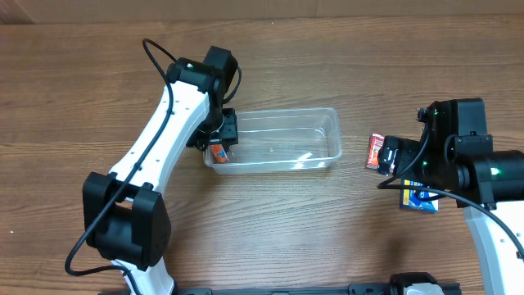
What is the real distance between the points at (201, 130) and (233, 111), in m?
0.083
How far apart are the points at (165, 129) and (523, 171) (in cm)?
43.5
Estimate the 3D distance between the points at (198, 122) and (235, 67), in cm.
16.9
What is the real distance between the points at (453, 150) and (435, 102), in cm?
7.6
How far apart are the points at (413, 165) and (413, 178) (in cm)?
2.2
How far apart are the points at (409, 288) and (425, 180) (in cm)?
21.2
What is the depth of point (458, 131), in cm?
48.9
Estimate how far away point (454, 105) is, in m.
0.494
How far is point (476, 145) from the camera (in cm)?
48.6
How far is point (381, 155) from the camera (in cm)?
62.7
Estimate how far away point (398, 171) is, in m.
0.609
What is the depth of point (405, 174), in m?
0.609
